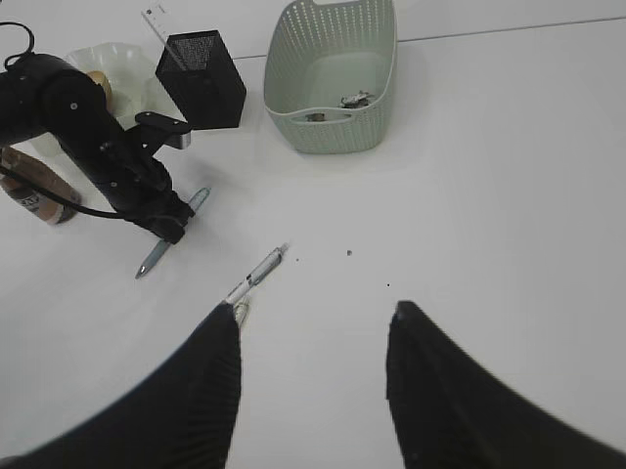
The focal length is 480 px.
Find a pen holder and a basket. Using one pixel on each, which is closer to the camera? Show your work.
Pen holder: at (197, 70), depth ~ 58.9 cm
Basket: at (331, 54), depth ~ 70.2 cm
Depths: 58.9 < 70.2
Closer to the camera: pen holder
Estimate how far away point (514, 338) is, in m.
0.46
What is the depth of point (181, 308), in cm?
55.5
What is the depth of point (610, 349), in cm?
43.4
